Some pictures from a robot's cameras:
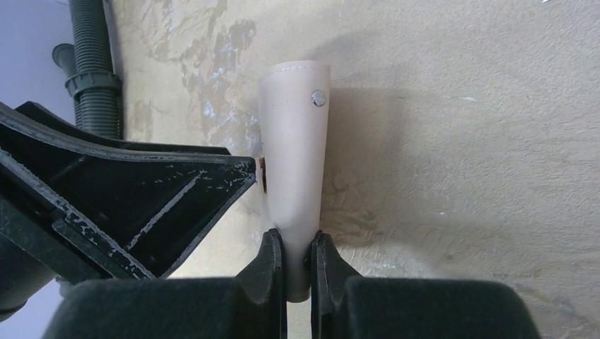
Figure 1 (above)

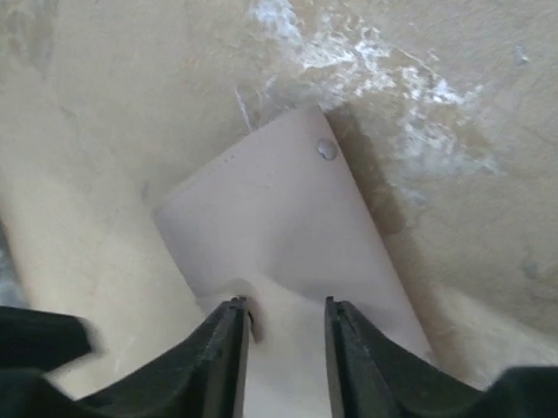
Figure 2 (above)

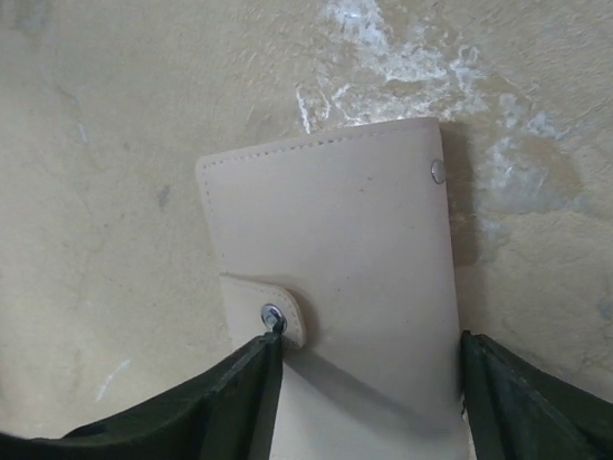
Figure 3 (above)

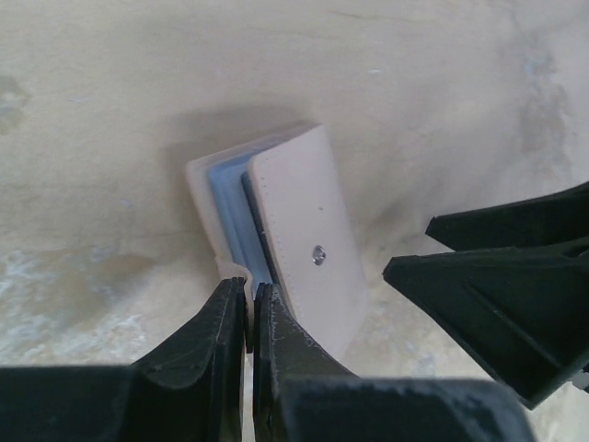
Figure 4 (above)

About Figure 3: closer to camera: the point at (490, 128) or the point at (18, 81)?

point at (490, 128)

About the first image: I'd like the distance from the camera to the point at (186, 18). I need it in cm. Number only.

30.9

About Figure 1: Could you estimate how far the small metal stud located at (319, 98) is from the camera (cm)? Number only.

13.0

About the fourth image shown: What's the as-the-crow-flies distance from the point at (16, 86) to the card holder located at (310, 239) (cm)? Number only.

12.9

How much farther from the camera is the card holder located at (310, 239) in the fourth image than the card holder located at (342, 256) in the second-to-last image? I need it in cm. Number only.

2.9

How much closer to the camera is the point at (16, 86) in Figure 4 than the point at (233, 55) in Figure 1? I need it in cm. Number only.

10.9

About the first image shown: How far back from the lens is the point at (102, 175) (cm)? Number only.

13.0

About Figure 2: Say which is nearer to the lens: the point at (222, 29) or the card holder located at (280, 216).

card holder located at (280, 216)

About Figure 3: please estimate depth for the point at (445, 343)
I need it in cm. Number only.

14.0

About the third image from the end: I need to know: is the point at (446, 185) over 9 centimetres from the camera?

Yes

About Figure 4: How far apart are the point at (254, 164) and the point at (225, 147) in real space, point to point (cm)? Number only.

4.7

